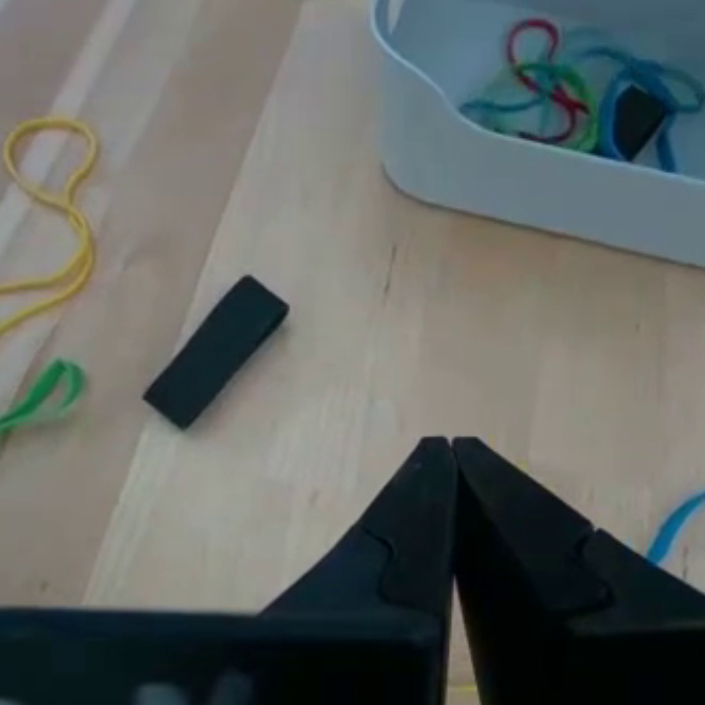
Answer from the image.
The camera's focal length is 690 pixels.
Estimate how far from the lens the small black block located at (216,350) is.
The depth is 9.9in.
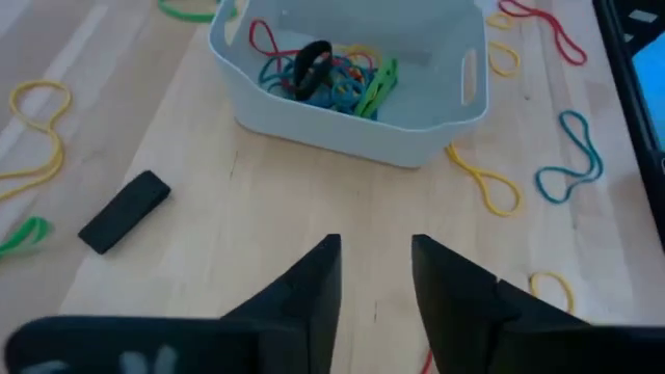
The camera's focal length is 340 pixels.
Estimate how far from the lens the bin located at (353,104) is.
The depth is 11.4in.
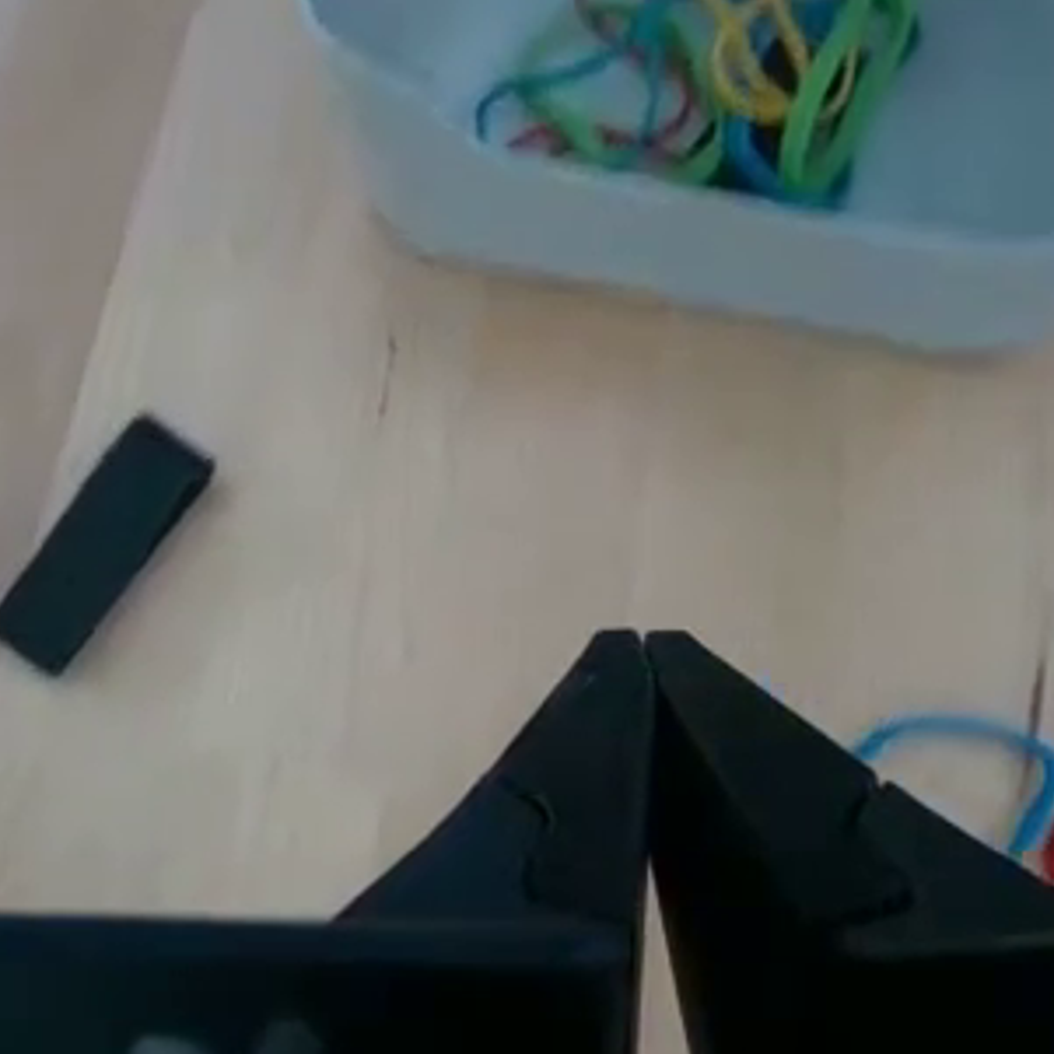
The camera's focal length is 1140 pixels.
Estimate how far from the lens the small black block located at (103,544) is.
The depth is 9.9in.
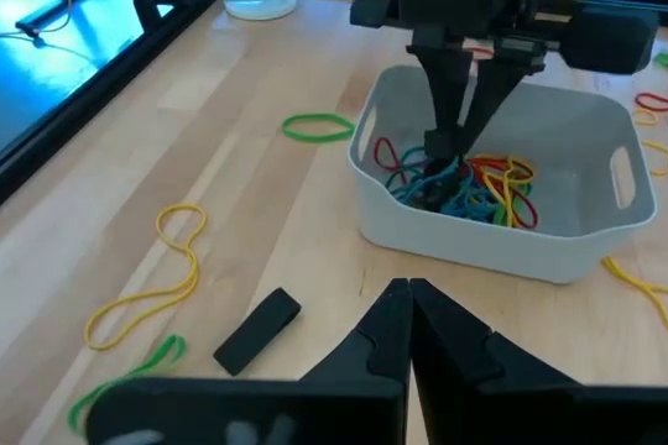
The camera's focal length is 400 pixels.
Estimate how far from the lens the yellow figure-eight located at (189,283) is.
The depth is 11.4in.
